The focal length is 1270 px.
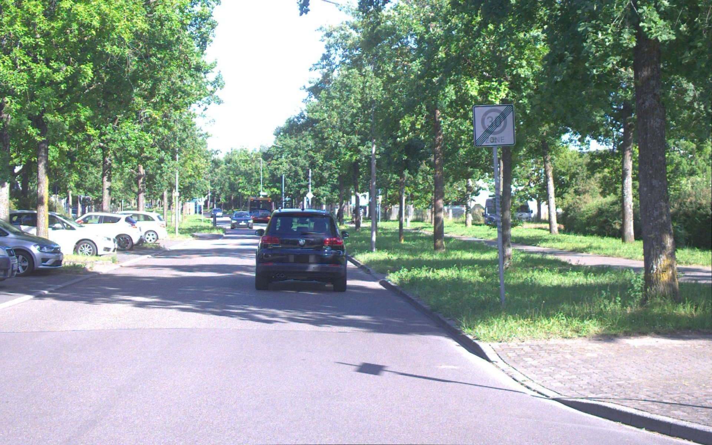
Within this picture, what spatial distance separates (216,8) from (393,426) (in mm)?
24349

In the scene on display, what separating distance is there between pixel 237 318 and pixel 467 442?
10.1 metres

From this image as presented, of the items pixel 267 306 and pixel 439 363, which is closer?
pixel 439 363

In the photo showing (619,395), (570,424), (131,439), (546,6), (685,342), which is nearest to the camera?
(131,439)

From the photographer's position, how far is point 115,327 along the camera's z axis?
17654 mm

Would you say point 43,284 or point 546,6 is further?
point 43,284

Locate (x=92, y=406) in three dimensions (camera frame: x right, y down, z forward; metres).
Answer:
(-2.11, 1.52, 10.26)

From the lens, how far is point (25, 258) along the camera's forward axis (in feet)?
86.0

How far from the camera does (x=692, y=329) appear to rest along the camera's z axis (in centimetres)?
1514

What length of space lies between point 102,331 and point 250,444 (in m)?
8.79

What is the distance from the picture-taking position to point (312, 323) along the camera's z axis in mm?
18305

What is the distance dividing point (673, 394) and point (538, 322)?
15.6 ft

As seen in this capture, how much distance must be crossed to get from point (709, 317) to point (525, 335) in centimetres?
237

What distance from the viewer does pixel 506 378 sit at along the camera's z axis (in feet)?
41.9

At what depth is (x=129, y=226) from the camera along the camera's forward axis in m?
50.9

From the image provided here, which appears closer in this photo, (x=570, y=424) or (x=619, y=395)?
(x=570, y=424)

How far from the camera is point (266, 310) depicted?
804 inches

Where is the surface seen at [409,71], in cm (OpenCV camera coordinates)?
(189, -494, 4297)

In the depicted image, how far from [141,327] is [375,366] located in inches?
201

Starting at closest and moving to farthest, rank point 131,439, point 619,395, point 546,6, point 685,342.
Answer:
point 131,439 < point 619,395 < point 685,342 < point 546,6

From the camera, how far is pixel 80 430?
911 cm

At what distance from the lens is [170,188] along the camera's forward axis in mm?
79377

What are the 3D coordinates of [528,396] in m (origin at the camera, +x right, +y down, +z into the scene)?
(1.54, 1.57, 11.21)
